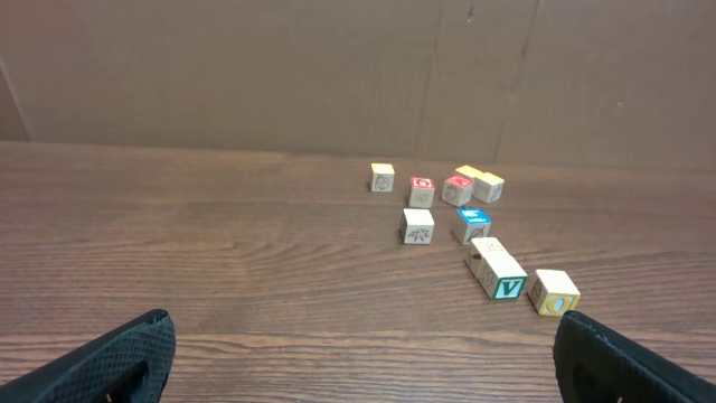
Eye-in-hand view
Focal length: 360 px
Prompt: Suppose you tipped the photo onto its side so its top edge faced right. Which of the blue-faced cube at (471, 222) or the pale block at (553, 291) would sit nearer the left edge?
Response: the pale block

Prompt: Suppose the image is cut down the middle and the two halves trade places. Would the blue-faced cube at (471, 222) then sit in the left-hand half?
Response: yes

